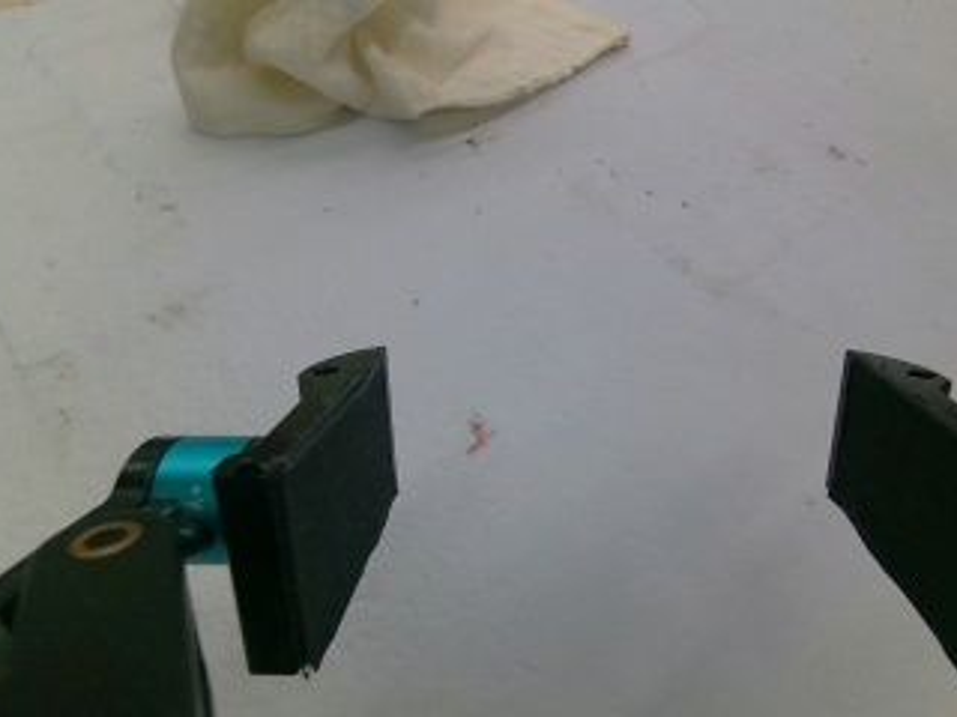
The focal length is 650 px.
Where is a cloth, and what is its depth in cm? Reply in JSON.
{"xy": [279, 61], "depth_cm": 23.6}
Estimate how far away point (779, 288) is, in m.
0.213
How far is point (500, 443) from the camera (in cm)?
17.4
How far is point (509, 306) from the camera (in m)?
0.206
